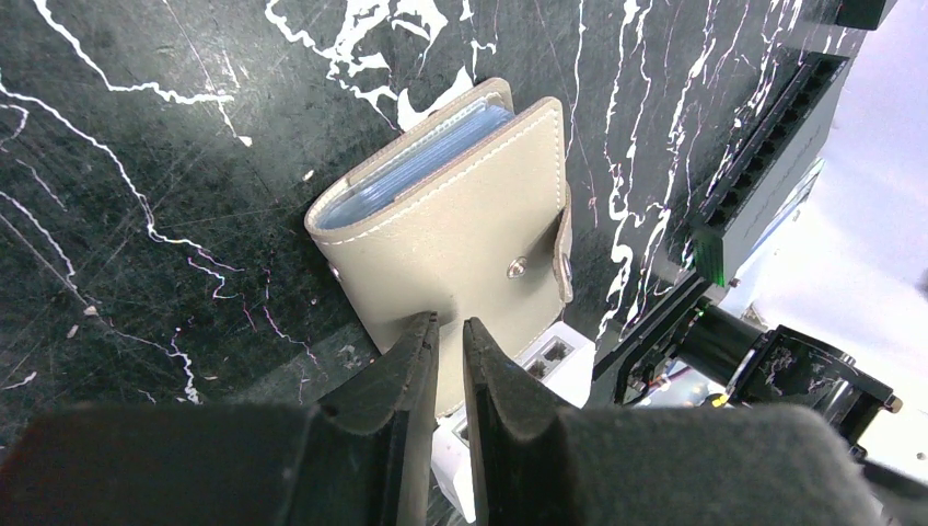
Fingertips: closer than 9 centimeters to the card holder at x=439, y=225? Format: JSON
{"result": true}
